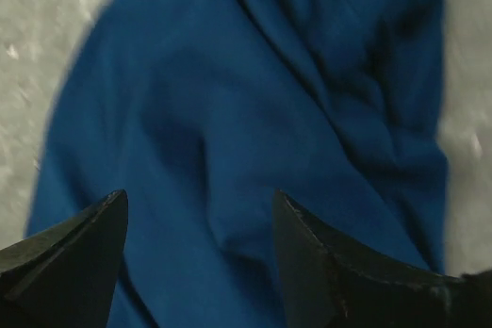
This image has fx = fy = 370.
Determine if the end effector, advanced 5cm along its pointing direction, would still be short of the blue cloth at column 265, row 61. yes
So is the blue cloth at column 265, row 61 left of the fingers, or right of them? Right!
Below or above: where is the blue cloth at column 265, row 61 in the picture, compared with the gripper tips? Above
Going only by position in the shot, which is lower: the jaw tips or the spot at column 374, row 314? The spot at column 374, row 314
